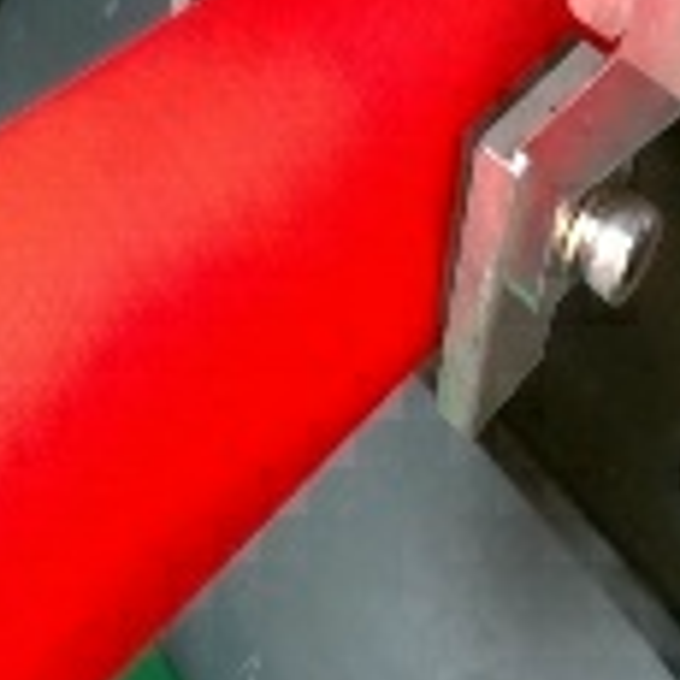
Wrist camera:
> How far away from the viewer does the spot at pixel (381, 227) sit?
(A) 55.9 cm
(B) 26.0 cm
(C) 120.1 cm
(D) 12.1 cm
D
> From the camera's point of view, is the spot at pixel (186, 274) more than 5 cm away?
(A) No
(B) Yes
B
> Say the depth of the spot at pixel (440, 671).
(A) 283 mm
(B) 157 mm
A
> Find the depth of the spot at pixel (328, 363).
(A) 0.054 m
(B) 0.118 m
B
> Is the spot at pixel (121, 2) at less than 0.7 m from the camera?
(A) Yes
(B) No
A
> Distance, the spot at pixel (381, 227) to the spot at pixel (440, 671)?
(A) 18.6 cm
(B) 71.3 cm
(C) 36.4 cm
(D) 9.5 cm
A
